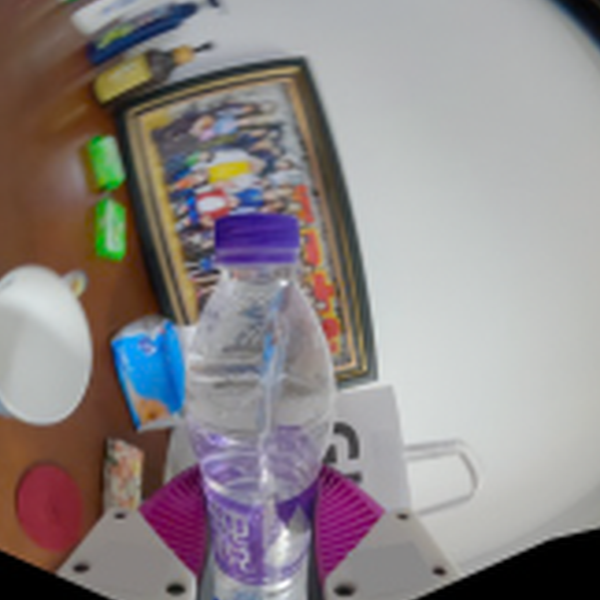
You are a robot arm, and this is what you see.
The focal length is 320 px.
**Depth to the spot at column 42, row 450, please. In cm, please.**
20.1 centimeters.

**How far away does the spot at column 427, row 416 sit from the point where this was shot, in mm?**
670 millimeters.

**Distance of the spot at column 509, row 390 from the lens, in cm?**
66.3 centimeters.

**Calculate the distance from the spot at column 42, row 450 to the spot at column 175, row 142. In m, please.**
0.474 meters.

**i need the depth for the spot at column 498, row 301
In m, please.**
0.610 meters.

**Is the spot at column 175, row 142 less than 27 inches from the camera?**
Yep.

